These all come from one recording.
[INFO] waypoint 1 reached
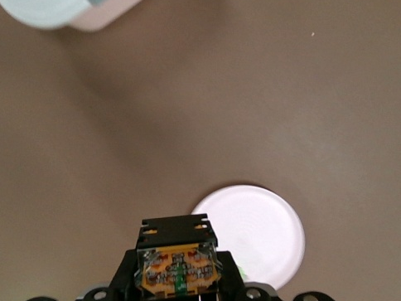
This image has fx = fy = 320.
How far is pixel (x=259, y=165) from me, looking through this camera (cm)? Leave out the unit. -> 50.7
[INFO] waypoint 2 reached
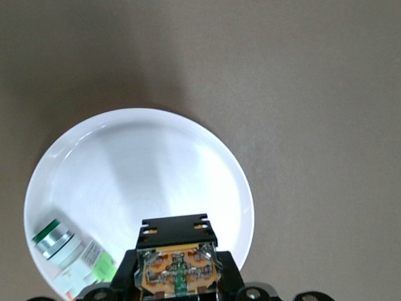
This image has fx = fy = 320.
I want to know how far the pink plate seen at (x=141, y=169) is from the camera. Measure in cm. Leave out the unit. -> 26.4
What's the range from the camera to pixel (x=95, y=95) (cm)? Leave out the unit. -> 25.6
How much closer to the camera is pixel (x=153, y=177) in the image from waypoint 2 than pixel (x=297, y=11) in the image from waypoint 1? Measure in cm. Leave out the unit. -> 21.1
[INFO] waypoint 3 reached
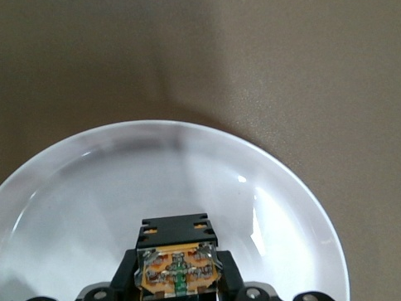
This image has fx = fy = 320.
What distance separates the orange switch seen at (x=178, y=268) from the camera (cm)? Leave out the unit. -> 13.2
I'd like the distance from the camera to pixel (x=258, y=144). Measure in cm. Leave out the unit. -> 15.9
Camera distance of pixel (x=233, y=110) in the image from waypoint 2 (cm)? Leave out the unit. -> 26.5
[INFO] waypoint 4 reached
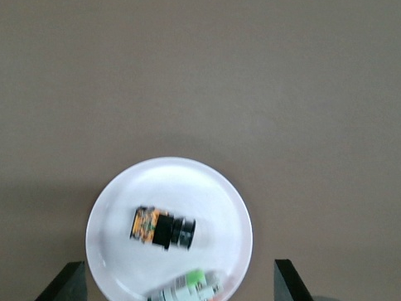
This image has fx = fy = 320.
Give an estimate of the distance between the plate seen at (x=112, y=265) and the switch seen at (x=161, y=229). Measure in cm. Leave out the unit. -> 8.0
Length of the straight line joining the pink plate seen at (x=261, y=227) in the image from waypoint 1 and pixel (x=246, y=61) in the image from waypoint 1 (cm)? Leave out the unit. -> 26.1
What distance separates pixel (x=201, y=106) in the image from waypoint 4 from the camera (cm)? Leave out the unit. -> 37.4
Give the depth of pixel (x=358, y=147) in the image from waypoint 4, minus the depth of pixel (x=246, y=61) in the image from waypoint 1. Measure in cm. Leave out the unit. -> -10.4
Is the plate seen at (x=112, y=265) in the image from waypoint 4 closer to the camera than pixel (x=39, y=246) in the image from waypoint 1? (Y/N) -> Y.
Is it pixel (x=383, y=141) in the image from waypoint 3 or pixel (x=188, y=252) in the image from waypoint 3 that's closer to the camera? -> pixel (x=188, y=252) in the image from waypoint 3
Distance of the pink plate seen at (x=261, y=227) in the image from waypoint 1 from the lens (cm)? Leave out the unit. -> 51.3
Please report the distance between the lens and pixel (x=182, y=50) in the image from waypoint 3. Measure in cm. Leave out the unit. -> 15.1
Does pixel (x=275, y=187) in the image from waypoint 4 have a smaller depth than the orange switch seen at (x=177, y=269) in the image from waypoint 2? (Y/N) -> N.
